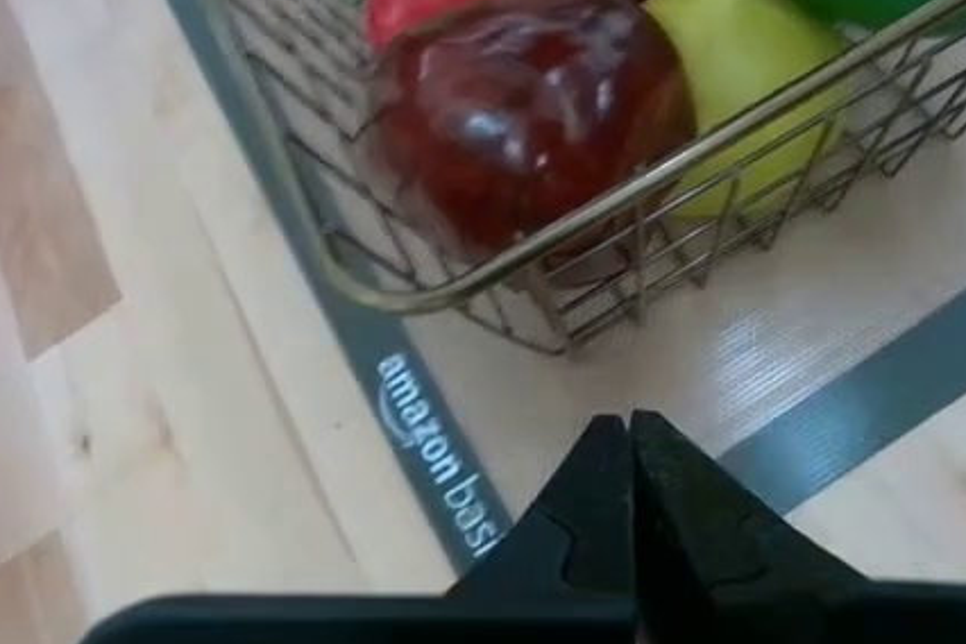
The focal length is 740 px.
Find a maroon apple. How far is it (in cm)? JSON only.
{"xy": [527, 100], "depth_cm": 15.6}
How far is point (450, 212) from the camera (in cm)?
16.7
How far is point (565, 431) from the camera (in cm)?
24.5
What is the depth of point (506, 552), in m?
0.07
